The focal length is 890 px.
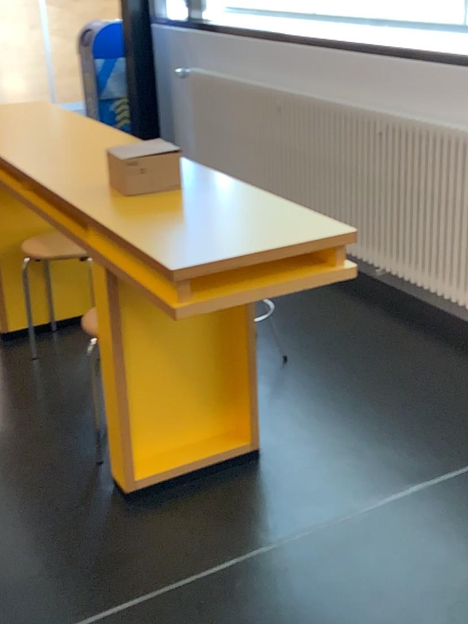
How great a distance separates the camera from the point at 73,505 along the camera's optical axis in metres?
2.70

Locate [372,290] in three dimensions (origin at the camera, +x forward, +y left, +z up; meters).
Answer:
(4.18, -0.65, 0.10)

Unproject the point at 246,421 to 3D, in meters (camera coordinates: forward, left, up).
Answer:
(2.95, -0.04, -0.36)

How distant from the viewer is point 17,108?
3936 mm

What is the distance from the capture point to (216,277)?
2070mm

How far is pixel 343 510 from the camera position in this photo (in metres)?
2.62

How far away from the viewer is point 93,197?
2.59 metres

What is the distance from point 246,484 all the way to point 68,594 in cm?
66

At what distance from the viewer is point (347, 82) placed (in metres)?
4.21

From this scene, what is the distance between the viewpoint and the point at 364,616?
2.21m

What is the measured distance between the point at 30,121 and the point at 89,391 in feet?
3.79

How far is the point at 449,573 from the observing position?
7.67 feet

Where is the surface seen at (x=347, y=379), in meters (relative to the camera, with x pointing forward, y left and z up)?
(3.38, -0.43, -0.25)

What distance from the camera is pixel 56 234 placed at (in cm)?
374
